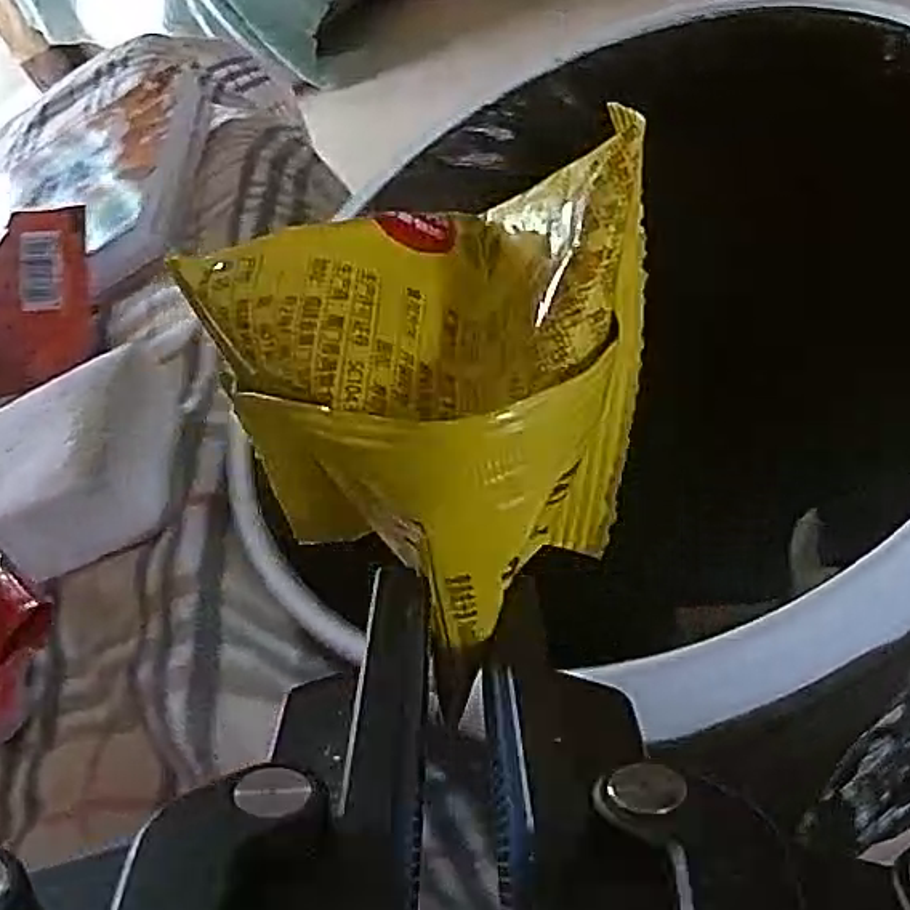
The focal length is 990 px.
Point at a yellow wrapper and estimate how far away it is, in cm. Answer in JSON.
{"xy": [433, 375], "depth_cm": 11.9}
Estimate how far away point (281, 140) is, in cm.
47.9
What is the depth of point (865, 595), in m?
0.135
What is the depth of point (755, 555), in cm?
28.9
